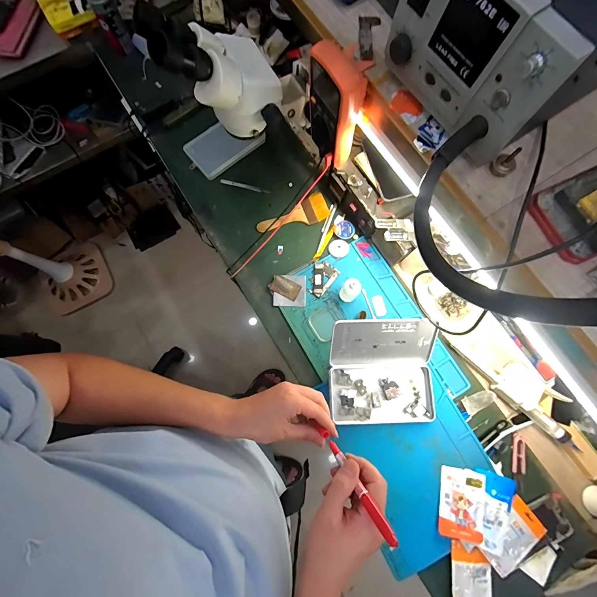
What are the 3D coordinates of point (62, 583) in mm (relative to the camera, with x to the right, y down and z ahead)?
(-137, 165, 176)

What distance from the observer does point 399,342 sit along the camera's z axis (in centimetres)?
56.5

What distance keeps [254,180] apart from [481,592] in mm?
899

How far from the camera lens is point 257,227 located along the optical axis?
2.213 ft

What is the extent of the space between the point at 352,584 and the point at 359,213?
1.383m

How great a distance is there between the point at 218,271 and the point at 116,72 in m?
0.875

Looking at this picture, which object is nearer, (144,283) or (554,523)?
(554,523)

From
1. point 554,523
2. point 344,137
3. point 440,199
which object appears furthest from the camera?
point 554,523

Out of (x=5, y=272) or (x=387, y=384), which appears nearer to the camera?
(x=387, y=384)

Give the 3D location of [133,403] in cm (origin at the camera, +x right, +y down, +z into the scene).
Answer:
(-20.1, 12.8, 37.0)

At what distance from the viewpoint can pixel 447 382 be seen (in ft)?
1.960

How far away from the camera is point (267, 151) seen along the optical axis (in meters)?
0.718

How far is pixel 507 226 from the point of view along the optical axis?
14.21 inches

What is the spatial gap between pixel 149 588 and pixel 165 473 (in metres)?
0.099

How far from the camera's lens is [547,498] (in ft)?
1.796

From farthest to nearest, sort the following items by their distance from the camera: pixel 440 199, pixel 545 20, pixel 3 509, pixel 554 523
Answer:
1. pixel 554 523
2. pixel 440 199
3. pixel 545 20
4. pixel 3 509

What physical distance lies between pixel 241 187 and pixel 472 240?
526 millimetres

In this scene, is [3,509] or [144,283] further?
[144,283]

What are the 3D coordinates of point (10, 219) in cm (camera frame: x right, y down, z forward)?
(-118.5, -32.4, 124.9)

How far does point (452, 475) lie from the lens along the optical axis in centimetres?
54.6

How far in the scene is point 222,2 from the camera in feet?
2.529

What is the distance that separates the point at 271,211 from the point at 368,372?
0.407 meters

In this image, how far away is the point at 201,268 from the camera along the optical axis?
5.004 feet
